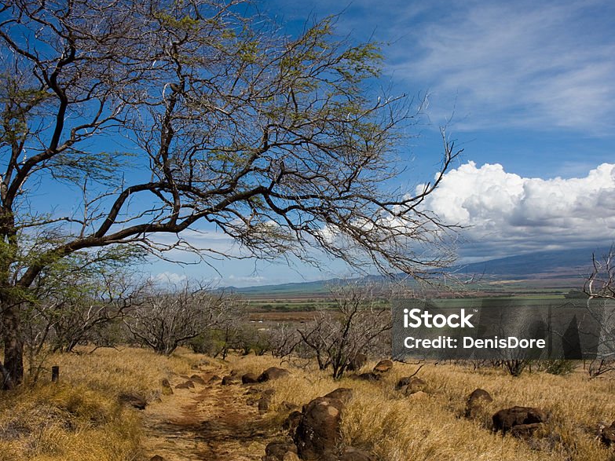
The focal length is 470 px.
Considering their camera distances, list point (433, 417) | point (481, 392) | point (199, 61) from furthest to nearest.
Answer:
point (481, 392)
point (433, 417)
point (199, 61)

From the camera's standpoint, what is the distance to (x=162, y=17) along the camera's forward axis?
26.9 feet

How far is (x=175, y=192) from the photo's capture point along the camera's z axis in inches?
379

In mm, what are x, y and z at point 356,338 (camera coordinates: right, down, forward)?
(1912, 4180, 18005)

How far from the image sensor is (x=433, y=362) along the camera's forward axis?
28076 mm

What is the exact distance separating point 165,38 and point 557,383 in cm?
1975

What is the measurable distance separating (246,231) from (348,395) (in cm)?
429

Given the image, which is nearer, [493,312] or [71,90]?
[71,90]

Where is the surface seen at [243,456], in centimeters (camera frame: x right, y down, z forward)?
(-120, 429, 884)

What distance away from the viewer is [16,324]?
30.7 feet

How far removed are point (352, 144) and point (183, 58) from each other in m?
3.49

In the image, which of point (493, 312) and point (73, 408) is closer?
point (73, 408)

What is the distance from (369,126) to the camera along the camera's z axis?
814 cm

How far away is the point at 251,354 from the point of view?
1580 inches

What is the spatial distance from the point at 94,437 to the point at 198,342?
29.1 meters

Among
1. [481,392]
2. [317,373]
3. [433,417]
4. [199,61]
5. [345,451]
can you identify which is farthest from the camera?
[317,373]

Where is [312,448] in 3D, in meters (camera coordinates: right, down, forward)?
(0.08, 3.74, 8.00)

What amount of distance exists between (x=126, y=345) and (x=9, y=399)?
2268cm

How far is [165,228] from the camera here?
31.4 feet

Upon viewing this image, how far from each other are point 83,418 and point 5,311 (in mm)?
2510

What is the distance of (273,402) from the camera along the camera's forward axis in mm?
12538

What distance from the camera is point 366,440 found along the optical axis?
7947mm

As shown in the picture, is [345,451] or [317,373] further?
[317,373]
